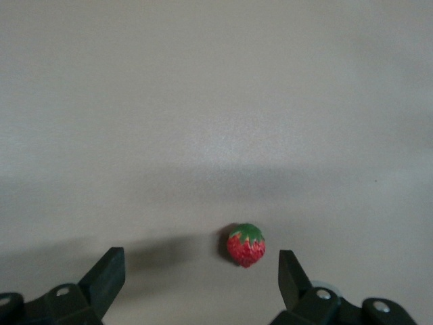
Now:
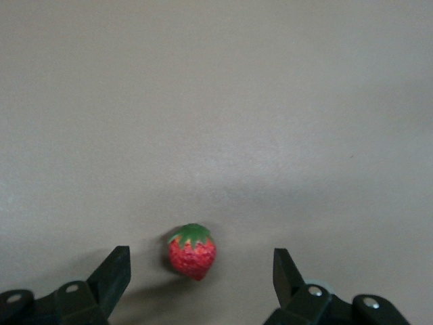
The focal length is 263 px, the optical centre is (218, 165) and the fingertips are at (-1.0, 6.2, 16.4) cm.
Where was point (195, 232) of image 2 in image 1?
[253, 232]
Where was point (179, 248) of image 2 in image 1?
[239, 243]
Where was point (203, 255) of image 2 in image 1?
[257, 251]
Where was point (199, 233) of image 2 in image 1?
[255, 233]
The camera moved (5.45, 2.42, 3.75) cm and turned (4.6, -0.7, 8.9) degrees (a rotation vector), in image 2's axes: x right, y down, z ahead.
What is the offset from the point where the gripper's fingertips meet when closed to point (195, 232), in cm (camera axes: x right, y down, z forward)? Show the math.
Match in image 1: (253, 232)
Lens distortion: small
Corrected for the turn = (253, 232) rotated by (-4.6, 0.7, -8.9) degrees = (269, 248)
Parallax in x = 269 - 195 = 74 px
Pixels from centre = 269 - 218 = 51 px
Depth = (focal length * move right - pixels from centre * move ahead) / parallax = (263 * 5.45 - 51 * 3.75) / 74 = (1433.35 - 191.25) / 74 = 1242.1 / 74 = 16.8 cm
Right of the camera = (x - centre x) * depth / focal length = (195 - 218) * 16.8 / 263 = -1.5 cm
Down from the camera = (y - centre y) * depth / focal length = (232 - 165) * 16.8 / 263 = 4.3 cm
Offset = (right, down, depth) - fingertips = (-1.5, 4.3, 16.8) - (-1.0, 6.2, 16.4) = (-0.5, -1.9, 0.4) cm
Between the fingers? no
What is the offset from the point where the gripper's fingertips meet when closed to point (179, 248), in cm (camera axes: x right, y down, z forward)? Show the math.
Match in image 1: (239, 243)
Lens distortion: small
Corrected for the turn = (239, 243) rotated by (-4.6, 0.7, -8.9) degrees = (257, 262)
Parallax in x = 257 - 179 = 78 px
Pixels from centre = 257 - 218 = 39 px
Depth = (focal length * move right - pixels from centre * move ahead) / parallax = (263 * 5.45 - 39 * 3.75) / 78 = (1433.35 - 146.25) / 78 = 1287.1 / 78 = 16.5 cm
Right of the camera = (x - centre x) * depth / focal length = (179 - 218) * 16.5 / 263 = -2.4 cm
Down from the camera = (y - centre y) * depth / focal length = (248 - 165) * 16.5 / 263 = 5.2 cm
Offset = (right, down, depth) - fingertips = (-2.4, 5.2, 16.5) - (-1.0, 6.2, 16.4) = (-1.4, -1.0, 0.1) cm
Between the fingers? maybe
